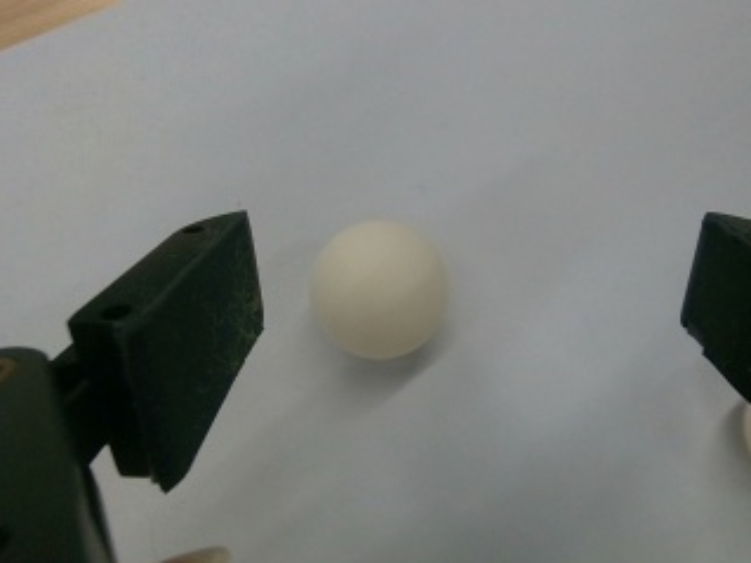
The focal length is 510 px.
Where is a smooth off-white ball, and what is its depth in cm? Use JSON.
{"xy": [380, 276], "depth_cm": 14.6}
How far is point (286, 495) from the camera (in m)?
0.145
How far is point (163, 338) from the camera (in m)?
0.069
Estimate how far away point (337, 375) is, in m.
0.158
